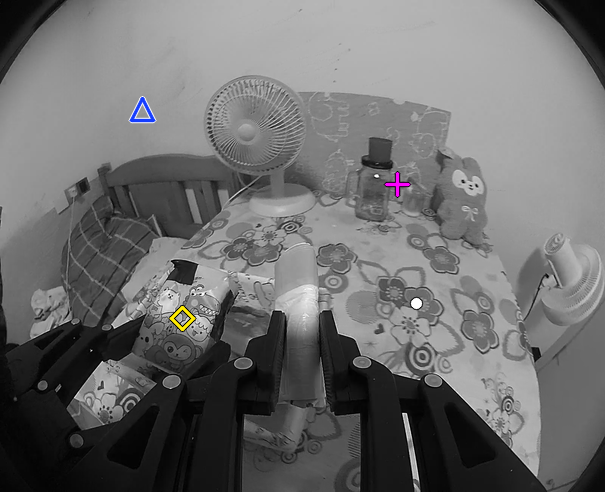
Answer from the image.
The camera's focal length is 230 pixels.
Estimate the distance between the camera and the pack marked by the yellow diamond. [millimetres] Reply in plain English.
The depth is 123 mm.
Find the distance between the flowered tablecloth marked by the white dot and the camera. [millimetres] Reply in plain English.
Depth: 332 mm.
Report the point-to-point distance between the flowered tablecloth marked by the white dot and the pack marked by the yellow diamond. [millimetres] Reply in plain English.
Somewhere around 331 mm.
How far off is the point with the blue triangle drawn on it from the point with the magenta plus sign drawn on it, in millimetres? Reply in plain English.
The distance is about 972 mm.
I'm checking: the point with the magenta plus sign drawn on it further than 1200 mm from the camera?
no
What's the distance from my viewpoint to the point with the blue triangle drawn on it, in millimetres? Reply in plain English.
Approximately 616 mm.
